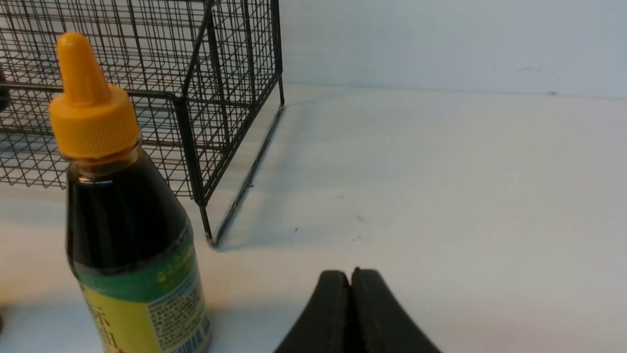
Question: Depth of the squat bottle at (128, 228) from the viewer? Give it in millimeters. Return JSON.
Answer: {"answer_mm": 218}

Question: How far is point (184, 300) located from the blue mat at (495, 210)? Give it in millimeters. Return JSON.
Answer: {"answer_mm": null}

